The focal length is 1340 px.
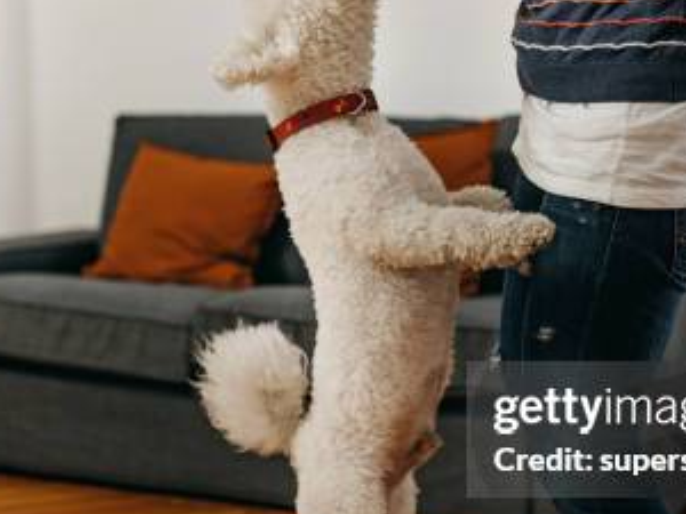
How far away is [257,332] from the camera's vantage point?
1591 millimetres

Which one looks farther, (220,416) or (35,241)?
(35,241)

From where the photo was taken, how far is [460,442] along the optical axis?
100 inches

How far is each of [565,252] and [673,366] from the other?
36.0 inches

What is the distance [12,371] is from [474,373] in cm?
113

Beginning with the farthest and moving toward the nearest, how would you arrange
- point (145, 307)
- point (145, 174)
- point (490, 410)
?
1. point (145, 174)
2. point (145, 307)
3. point (490, 410)

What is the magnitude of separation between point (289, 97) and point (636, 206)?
391 mm

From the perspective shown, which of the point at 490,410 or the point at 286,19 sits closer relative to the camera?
the point at 286,19

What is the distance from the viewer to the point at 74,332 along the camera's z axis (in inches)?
113

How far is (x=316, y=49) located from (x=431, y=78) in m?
2.21

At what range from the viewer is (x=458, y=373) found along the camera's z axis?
2.52 m

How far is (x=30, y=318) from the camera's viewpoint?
294 centimetres

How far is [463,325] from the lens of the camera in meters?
2.50

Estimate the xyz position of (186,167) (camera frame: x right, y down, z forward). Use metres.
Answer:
(-0.39, -0.22, 3.31)

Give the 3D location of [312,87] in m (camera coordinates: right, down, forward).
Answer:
(-0.03, -0.18, 1.46)

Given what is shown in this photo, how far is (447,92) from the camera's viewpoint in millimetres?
3598

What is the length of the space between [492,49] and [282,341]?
6.89 feet

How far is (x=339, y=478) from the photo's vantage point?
4.90ft

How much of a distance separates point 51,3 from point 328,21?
9.57ft

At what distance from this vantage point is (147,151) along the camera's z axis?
342 cm

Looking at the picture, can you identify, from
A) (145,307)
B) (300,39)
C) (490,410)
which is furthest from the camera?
(145,307)

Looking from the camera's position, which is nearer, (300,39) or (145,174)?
(300,39)

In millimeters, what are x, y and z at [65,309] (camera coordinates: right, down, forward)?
(-601, 114, 2904)
